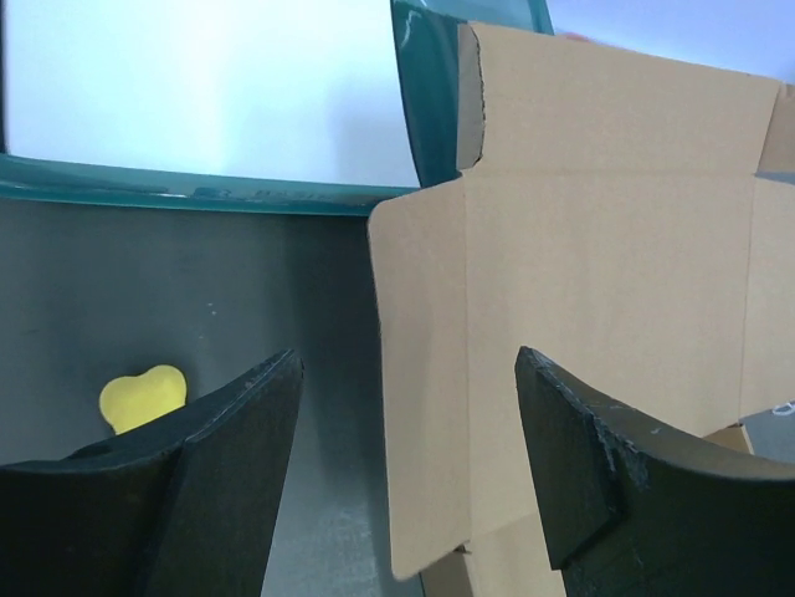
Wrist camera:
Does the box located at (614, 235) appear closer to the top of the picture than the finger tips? Yes.
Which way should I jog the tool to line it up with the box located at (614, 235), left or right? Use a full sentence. To grasp the box located at (614, 235), the jaws have to slide right.
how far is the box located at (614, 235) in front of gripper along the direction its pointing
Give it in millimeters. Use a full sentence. In the gripper's forward direction, the gap from the tips to the box located at (614, 235) measures 111 millimeters.
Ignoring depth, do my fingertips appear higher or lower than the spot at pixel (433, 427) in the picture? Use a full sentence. In the picture, the fingertips appear higher than the spot at pixel (433, 427).
